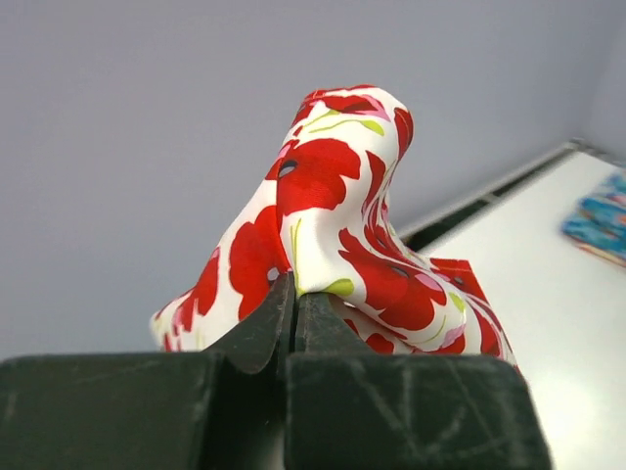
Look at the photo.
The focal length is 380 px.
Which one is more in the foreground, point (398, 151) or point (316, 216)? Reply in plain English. It's point (316, 216).
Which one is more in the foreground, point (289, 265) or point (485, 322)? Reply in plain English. It's point (289, 265).
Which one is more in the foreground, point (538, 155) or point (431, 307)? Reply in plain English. It's point (431, 307).
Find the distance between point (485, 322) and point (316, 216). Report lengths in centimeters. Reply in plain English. About 11.1 centimetres, straight-line.
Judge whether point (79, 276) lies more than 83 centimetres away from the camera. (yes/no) No.
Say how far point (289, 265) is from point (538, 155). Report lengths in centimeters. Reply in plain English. 90.0 centimetres or so.
